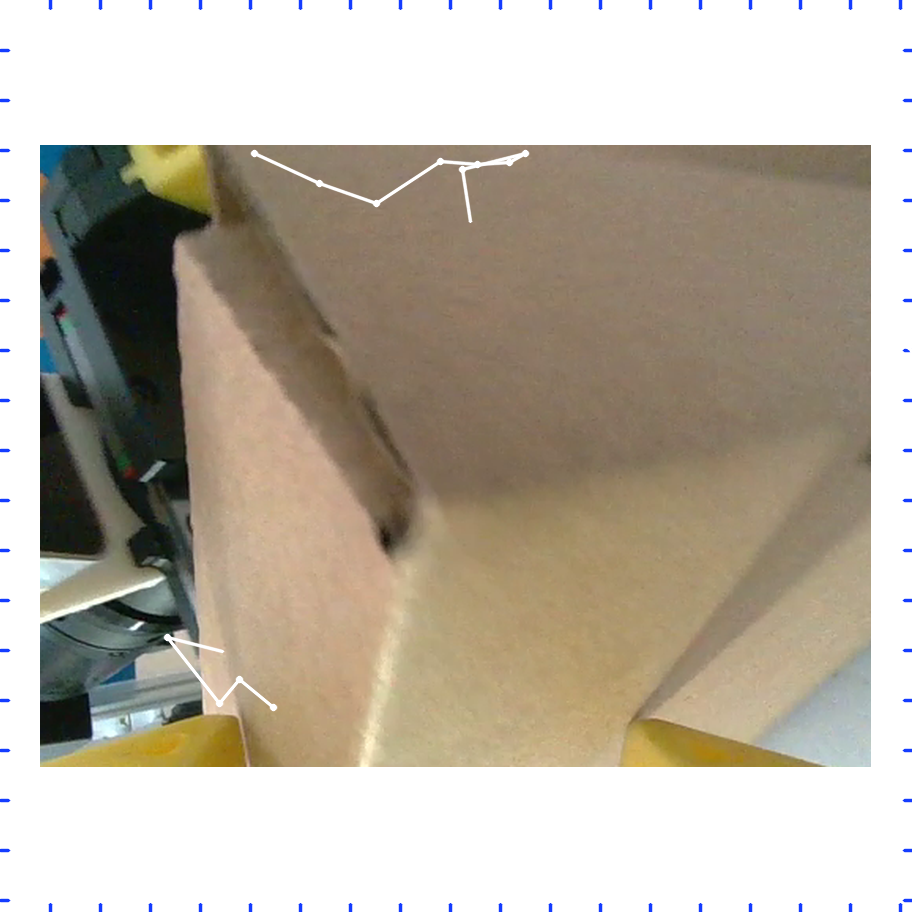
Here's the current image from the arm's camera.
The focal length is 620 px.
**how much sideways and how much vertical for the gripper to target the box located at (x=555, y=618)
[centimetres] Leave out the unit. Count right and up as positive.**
(1.2, 3.5)

